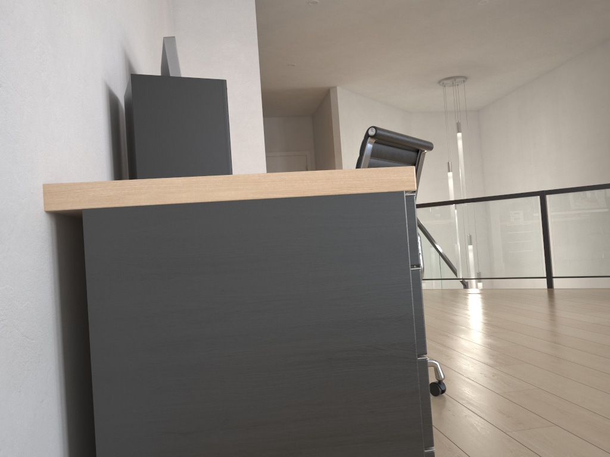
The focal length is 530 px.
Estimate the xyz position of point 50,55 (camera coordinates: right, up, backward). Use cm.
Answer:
(-43, 29, -89)

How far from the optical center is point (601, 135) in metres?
6.19

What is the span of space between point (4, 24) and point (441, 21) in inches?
200

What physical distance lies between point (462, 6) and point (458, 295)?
9.04ft

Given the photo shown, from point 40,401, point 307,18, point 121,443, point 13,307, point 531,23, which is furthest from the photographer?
point 531,23

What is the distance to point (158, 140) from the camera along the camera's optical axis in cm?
131

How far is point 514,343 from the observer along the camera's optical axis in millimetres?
2904

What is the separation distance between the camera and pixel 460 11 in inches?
195

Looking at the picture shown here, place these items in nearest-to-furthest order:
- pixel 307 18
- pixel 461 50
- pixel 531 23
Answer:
pixel 307 18 → pixel 531 23 → pixel 461 50

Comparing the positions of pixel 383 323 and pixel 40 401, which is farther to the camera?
pixel 383 323

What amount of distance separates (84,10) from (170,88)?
0.86 feet

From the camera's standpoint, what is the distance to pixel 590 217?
5157 mm

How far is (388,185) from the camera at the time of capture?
2.91 feet

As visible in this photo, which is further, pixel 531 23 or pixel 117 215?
pixel 531 23

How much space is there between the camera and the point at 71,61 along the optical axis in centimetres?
101

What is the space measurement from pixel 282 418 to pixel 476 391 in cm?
147

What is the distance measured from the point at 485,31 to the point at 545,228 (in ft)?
6.98

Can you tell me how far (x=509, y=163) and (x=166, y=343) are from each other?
820 centimetres

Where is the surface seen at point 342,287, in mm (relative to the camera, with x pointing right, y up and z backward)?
(62, -97, -869)

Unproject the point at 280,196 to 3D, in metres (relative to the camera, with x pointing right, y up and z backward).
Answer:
(-0.04, 0.05, -0.86)

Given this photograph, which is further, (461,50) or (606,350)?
(461,50)

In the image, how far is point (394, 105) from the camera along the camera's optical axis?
832 cm

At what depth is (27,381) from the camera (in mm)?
697
